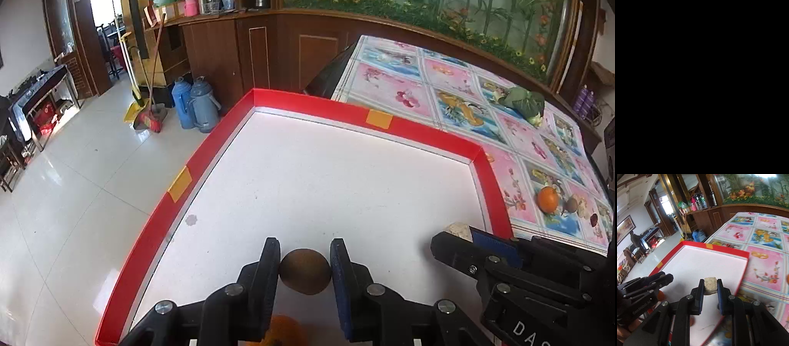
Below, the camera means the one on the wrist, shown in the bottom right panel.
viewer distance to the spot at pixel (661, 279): 0.133 m.
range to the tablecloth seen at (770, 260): 0.168 m.
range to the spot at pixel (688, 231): 2.084 m.
